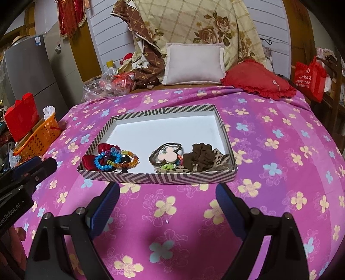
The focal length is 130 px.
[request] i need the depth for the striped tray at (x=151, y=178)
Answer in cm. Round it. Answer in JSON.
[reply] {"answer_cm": 22}
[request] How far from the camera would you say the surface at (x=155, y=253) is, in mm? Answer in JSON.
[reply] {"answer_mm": 143}
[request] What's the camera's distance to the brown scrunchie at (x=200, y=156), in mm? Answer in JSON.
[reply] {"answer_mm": 214}
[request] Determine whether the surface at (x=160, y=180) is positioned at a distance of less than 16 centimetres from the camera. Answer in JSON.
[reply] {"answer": false}
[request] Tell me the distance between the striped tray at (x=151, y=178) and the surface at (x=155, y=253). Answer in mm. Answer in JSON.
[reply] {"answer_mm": 125}
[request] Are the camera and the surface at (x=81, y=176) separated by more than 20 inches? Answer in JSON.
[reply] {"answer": false}
